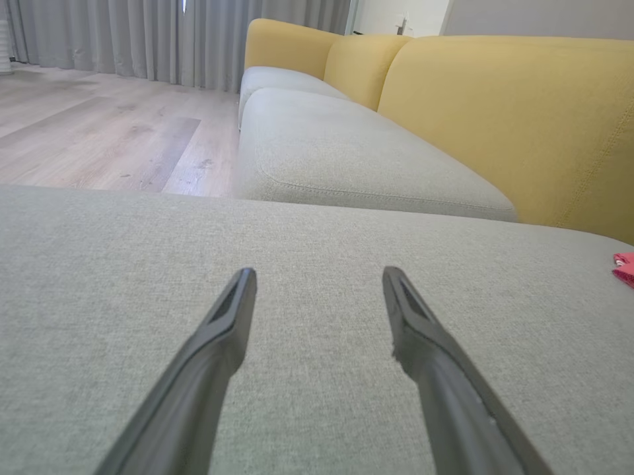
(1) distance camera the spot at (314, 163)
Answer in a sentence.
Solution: The spot at (314, 163) lies at roughly 57.2 centimetres from the camera.
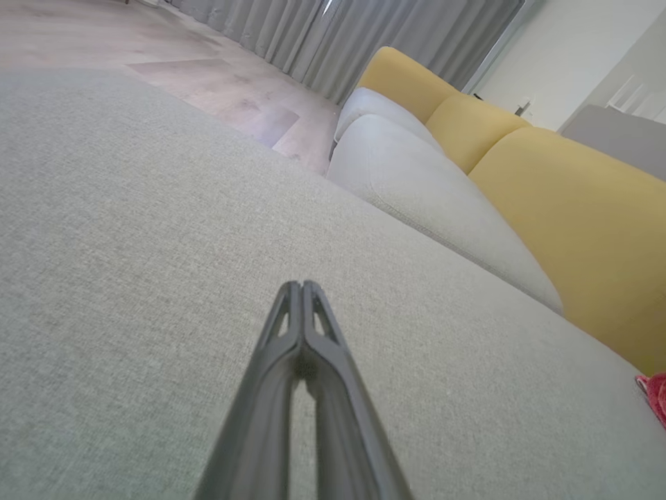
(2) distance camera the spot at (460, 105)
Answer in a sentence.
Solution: The spot at (460, 105) lies at roughly 225.0 centimetres from the camera.
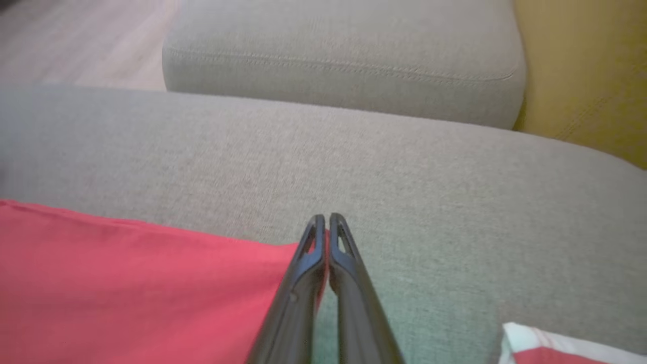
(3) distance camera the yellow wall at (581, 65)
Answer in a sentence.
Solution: The yellow wall at (581, 65) lies at roughly 25.9 centimetres from the camera.
